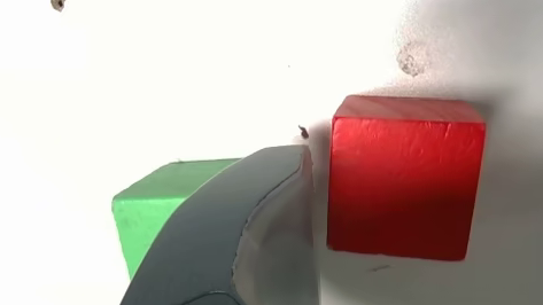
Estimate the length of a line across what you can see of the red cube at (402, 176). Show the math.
Actual span ≈ 4.0 cm
Endpoints: (328, 170), (478, 183)
Span in the image = √((478 - 328)² + (183 - 170)²) = 151 px
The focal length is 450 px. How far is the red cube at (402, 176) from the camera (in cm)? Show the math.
Distance = focal length × actual span / span in the image = 450 × 4.0 / 151 = 11.9 cm
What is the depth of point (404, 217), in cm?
12.4
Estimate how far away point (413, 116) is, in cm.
12.0
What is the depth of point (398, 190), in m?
0.12
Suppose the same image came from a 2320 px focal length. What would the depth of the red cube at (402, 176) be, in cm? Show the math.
Distance = focal length × actual span / span in the image = 2320 × 4.0 / 151 = 61.5 cm
